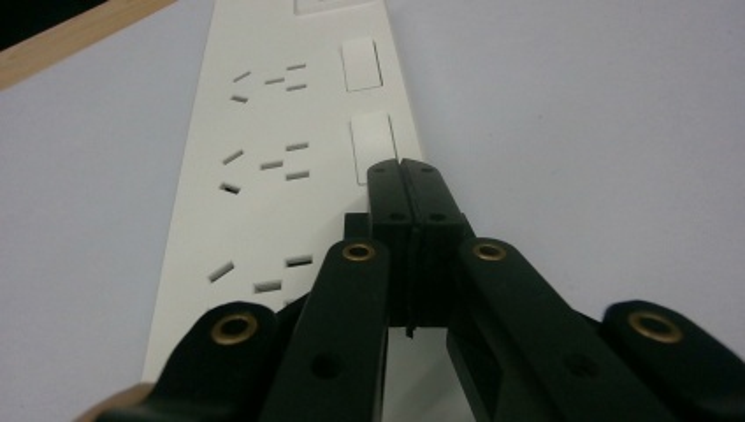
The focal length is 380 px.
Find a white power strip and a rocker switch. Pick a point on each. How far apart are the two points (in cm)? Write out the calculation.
White power strip: at (271, 166), depth ≈ 13.4 cm
Rocker switch: at (373, 146), depth ≈ 13.3 cm
Difference in the image plane ≈ 3.6 cm
Depth difference = 13.4 − 13.3 = 0.1 cm
Straight-line distance = √(difference in the image plane² + depth difference²) = √(3.6² + 0.1²) = 3.6 cm
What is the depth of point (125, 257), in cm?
15.1
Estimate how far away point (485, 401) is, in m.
0.070
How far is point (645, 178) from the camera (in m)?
0.139
